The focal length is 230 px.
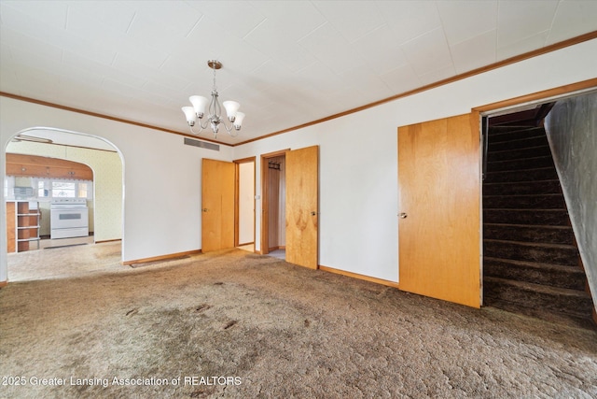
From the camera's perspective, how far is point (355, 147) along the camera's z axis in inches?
140

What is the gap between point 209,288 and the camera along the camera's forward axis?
3076mm

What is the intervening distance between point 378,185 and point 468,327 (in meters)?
1.88

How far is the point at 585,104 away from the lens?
8.36 ft

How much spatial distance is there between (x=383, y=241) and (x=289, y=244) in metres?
1.83

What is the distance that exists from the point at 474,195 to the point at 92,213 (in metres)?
9.78

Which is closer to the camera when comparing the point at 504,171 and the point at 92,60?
the point at 92,60

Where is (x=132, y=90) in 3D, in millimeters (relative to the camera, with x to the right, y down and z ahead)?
(-2182, -1438, 2986)

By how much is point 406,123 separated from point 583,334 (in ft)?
8.70

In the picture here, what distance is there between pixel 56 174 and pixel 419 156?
946cm

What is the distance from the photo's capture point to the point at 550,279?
102 inches

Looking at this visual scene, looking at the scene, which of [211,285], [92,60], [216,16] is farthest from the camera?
[211,285]

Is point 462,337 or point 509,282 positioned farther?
point 509,282

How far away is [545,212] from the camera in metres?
3.09

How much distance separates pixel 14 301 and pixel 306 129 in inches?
181

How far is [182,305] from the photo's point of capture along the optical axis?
8.48 feet

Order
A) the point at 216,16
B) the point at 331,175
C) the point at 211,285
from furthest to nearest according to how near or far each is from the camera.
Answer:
the point at 331,175 > the point at 211,285 > the point at 216,16

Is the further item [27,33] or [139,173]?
[139,173]

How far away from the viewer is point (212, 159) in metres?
5.38

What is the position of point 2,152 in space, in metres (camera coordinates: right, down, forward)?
(-4.00, -0.63, 3.06)

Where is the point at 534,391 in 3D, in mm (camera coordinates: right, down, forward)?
(1488, 1209, 1426)

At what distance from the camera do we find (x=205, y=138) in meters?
5.21

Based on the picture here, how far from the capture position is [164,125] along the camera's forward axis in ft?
14.5
